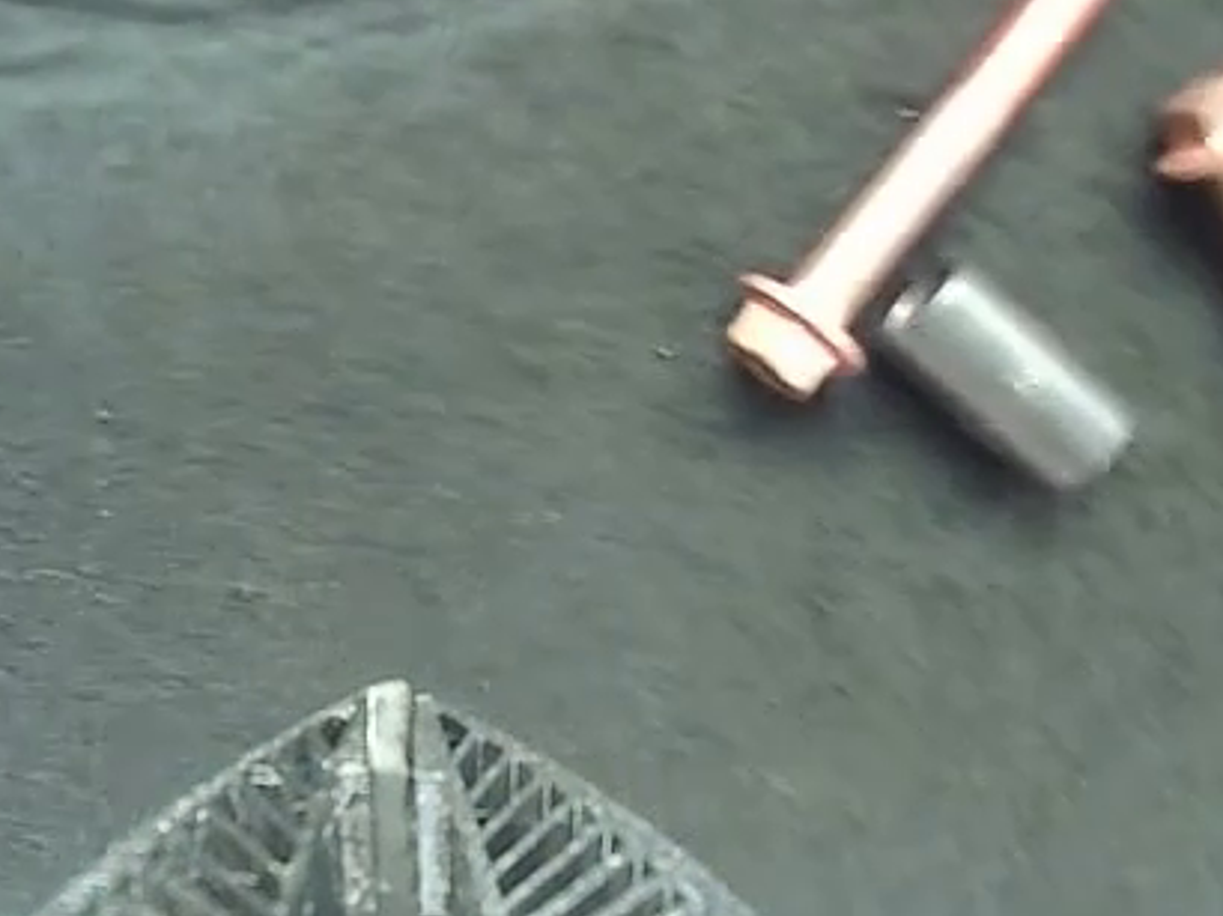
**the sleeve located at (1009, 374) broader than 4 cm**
no

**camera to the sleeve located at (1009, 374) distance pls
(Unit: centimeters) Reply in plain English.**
Looking through the camera, the sleeve located at (1009, 374) is about 19 cm away.

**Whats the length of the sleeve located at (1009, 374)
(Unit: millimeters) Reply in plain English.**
The physical length of the sleeve located at (1009, 374) comes to roughly 39 mm.

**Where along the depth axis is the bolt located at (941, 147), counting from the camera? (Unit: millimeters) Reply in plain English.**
The depth of the bolt located at (941, 147) is 182 mm.

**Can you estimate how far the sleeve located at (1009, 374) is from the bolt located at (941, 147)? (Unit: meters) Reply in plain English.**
Taking depth into account, the bolt located at (941, 147) and the sleeve located at (1009, 374) are 0.03 m apart.

